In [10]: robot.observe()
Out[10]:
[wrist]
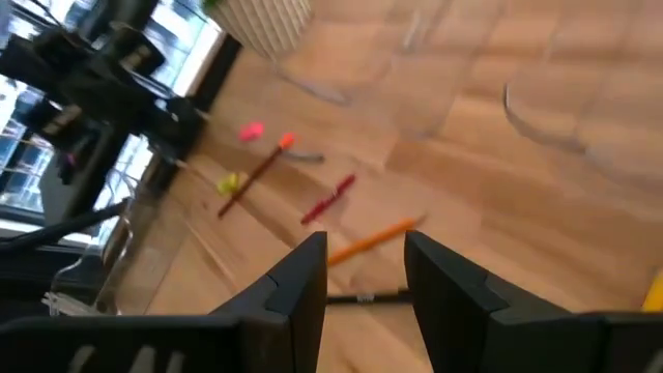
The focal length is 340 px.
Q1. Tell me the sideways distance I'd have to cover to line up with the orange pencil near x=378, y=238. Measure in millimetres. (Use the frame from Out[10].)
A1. 29mm right.

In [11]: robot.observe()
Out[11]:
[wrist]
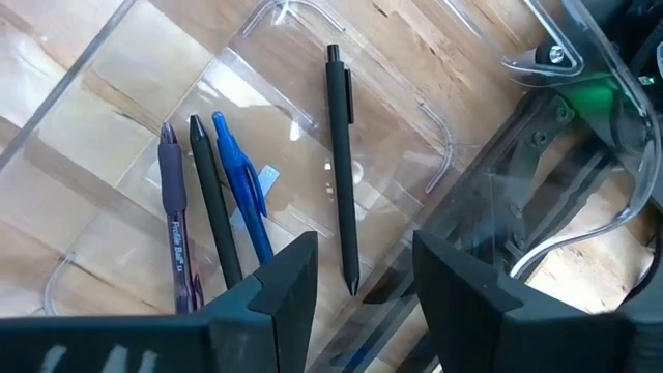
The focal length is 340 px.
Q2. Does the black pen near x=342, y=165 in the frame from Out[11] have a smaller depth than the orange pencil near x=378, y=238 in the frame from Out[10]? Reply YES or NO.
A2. YES.

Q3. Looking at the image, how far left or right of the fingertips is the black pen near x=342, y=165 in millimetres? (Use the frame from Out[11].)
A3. 8mm left.

